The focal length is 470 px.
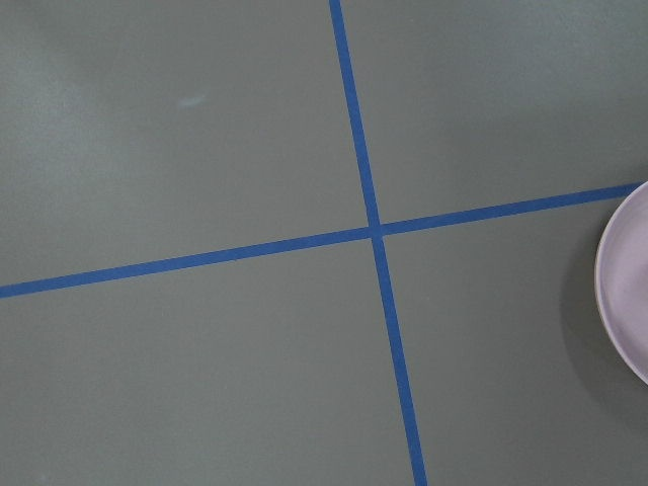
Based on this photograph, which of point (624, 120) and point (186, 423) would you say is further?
point (624, 120)

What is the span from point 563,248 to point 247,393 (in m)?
0.296

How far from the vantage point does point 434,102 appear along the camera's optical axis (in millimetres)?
420

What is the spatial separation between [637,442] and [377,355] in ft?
0.740

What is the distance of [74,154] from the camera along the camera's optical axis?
418 millimetres

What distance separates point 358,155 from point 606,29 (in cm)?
25.6

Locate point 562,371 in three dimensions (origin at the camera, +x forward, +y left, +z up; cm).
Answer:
(39.2, -19.9, -10.5)

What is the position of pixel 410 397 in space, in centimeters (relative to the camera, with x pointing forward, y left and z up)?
(39.1, -7.2, -12.7)

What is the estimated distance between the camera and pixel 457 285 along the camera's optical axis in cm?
40.1

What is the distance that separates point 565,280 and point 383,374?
0.573 ft

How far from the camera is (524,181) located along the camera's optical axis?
41.1cm

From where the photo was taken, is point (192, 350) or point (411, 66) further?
point (411, 66)

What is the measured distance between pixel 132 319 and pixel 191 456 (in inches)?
4.90

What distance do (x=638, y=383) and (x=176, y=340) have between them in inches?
15.32

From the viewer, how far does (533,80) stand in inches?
16.59

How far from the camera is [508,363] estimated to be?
1.291ft

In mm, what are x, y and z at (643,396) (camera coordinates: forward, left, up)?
(389, -266, -126)

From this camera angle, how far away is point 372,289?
1.318 ft

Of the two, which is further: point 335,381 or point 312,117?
point 312,117

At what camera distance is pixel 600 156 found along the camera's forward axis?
16.25 inches

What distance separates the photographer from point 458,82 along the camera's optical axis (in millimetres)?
422
